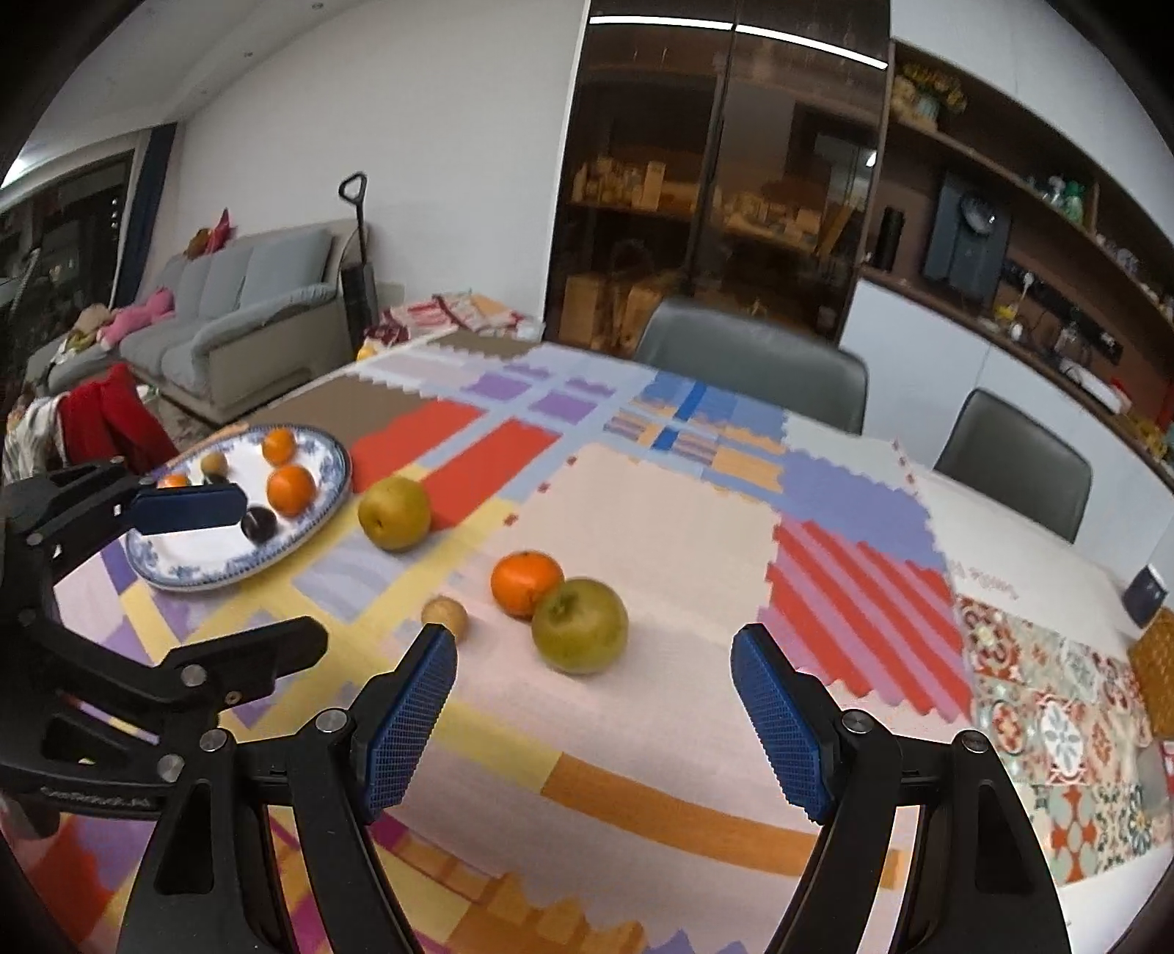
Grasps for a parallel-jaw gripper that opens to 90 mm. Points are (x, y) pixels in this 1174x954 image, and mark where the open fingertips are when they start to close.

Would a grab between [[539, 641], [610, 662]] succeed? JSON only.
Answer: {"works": false, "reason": "too_narrow"}

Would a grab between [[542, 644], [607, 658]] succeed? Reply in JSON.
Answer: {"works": false, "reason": "too_narrow"}

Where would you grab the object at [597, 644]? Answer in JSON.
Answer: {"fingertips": [[513, 635], [637, 666]]}

